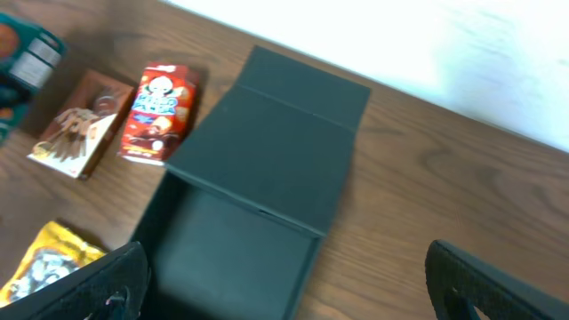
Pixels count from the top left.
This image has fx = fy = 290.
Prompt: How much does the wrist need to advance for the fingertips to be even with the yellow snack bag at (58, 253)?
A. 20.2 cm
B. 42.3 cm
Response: A. 20.2 cm

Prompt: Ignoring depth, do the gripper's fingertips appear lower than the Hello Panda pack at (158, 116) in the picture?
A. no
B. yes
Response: B. yes

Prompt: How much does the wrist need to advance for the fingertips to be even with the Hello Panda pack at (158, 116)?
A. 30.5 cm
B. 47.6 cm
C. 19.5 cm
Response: A. 30.5 cm

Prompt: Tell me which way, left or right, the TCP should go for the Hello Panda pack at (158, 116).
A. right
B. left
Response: B. left

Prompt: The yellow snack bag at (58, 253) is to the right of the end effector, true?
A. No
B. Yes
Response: A. No

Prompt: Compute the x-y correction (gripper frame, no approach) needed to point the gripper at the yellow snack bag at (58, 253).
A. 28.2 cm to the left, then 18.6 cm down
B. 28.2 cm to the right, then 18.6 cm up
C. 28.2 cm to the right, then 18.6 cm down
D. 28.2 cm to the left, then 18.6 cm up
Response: A. 28.2 cm to the left, then 18.6 cm down

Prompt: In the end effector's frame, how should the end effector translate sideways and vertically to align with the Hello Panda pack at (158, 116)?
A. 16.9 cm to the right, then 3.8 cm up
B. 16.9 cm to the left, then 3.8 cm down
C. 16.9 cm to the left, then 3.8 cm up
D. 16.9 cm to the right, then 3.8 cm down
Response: B. 16.9 cm to the left, then 3.8 cm down

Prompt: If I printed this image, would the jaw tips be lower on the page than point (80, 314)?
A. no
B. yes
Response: A. no

